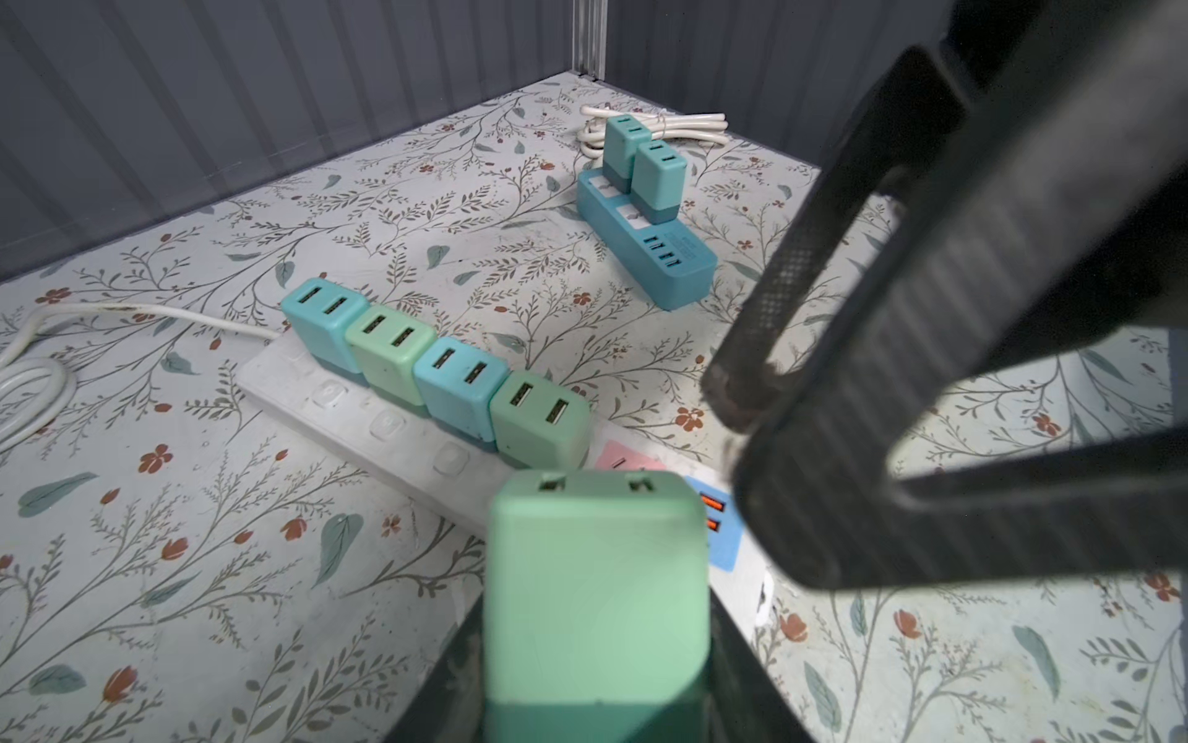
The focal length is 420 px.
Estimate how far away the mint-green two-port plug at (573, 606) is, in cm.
7.2
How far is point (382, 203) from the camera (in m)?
0.402
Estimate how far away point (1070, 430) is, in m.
0.277
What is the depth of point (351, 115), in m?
0.480
